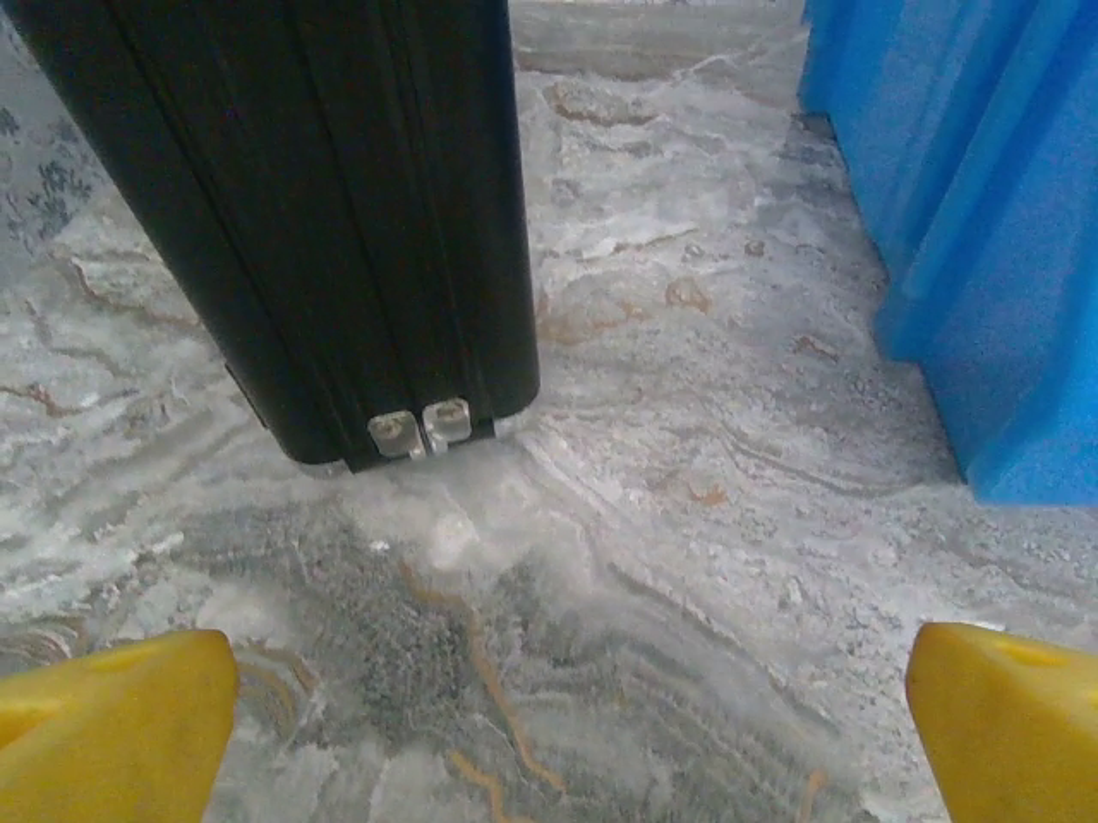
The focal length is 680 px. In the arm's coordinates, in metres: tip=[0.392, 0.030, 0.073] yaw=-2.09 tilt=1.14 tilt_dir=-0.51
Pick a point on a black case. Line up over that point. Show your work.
Black case: at (311, 155)
Where the gripper would land: (572, 761)
Offset right in the picture ≈ -0.038 m
Offset up in the picture ≈ 0.062 m
Picture right, in the arm's axes = (cos(yaw), sin(yaw)) = (cos(-2.09), sin(-2.09)) = (-0.496, -0.868)
Picture up, in the arm's axes = (-sin(yaw), cos(yaw)) = (0.868, -0.496)
Move = offset right * picture right + offset up * picture up = -0.038 * (-0.496, -0.868) + 0.062 * (0.868, -0.496) = (0.073, 0.002) m
Target = tip + move = (0.392, 0.030) + (0.073, 0.002) = (0.465, 0.032) m
Distance to move = sqrt(0.073^2 + 0.002^2) = 0.073 m
Lined up already (within 0.02 m)? 0.073 >= 0.02, so no
